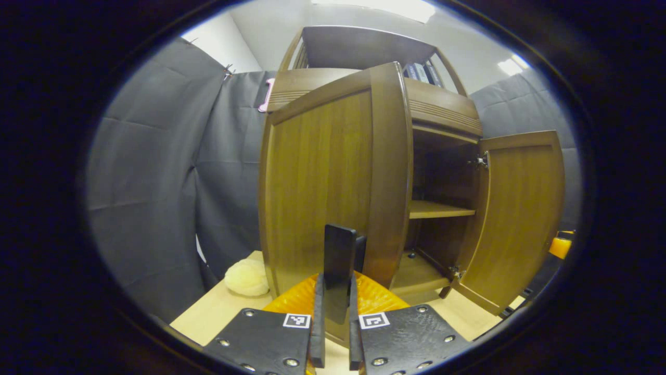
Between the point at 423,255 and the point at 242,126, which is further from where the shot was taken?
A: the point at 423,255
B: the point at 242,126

B: the point at 242,126

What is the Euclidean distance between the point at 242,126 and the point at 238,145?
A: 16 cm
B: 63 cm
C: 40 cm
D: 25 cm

A: 16 cm

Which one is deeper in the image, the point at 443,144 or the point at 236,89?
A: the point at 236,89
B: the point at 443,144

A: the point at 236,89

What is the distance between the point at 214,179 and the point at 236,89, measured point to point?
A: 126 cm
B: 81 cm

B: 81 cm

